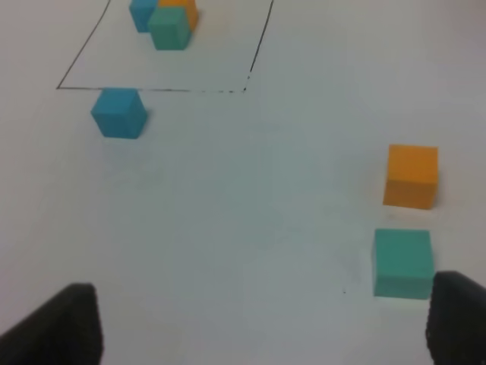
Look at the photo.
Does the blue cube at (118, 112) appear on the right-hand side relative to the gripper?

No

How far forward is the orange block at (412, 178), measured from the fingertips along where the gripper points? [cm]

Around 25.5 cm to go.

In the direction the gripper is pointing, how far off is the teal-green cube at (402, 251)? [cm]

20.1 cm.

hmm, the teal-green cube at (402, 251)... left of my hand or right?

Should be right.

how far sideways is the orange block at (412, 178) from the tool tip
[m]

About 0.145 m to the right, I think.

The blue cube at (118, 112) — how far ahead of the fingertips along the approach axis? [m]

0.378 m forward.

